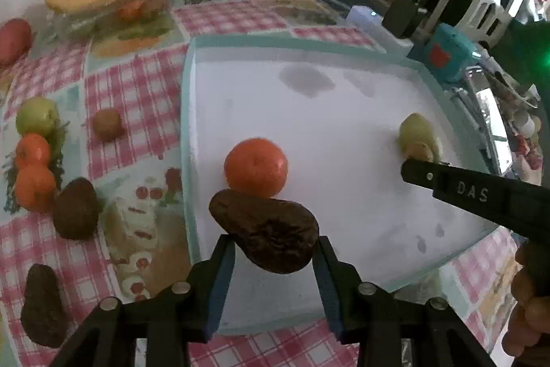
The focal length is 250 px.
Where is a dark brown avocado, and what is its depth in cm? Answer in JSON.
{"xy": [266, 235], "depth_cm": 10.2}
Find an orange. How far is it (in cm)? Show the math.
Position in the image: (256, 167)
Edge pixels: (225, 159), (287, 173)
Apparent span = √((287 − 225)² + (173 − 159)²) = 64 px
Physical span ≈ 3.9 cm
Distance = focal length × physical span / apparent span = 250 × 3.9 / 64 = 15.2 cm
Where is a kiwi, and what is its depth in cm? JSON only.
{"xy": [107, 125], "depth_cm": 15.6}
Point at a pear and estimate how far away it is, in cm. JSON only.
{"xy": [417, 135], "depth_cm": 19.2}
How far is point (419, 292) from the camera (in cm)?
15.6
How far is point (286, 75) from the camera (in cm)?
23.1
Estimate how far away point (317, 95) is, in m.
0.226
